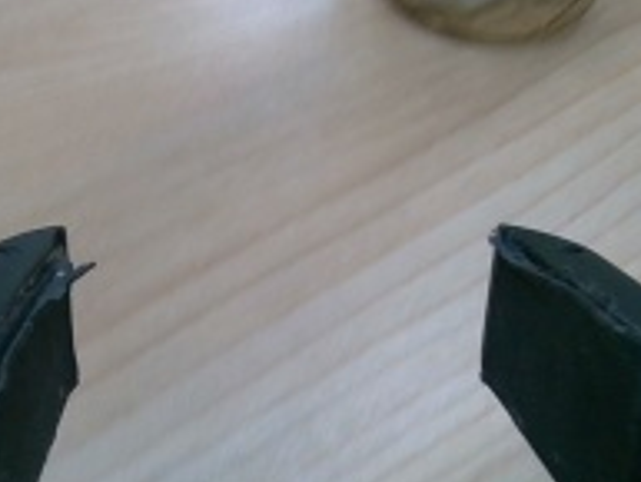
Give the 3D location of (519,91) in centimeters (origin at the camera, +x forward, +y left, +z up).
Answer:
(22.4, -5.8, 4.4)

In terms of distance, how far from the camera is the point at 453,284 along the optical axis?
0.186 metres

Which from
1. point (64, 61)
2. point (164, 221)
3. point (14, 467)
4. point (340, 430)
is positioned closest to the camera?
point (14, 467)

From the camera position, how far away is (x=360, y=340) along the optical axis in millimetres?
175

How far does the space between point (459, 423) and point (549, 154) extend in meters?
0.085

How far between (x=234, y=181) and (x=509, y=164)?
7.6 cm

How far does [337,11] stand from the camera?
0.239 meters

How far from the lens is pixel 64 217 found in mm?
186

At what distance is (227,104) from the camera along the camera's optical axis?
21.3cm

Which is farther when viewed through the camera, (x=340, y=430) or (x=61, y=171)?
(x=61, y=171)

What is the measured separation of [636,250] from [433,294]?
0.177ft

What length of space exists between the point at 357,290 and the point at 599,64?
11.2 cm

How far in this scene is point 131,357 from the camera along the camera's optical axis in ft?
0.546

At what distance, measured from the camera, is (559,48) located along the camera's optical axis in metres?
0.235

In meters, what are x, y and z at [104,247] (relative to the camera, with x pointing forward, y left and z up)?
(0.182, 0.056, -0.002)

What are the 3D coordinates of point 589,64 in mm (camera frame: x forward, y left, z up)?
(233, -80, 53)

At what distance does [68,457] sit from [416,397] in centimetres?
7.9

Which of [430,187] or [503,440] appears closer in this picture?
[503,440]

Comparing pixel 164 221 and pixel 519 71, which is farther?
pixel 519 71

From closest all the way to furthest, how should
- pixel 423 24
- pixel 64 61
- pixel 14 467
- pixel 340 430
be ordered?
pixel 14 467
pixel 340 430
pixel 64 61
pixel 423 24

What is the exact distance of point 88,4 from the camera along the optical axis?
0.232 metres

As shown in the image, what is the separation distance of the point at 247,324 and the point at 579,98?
0.122m

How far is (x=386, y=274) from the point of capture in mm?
186
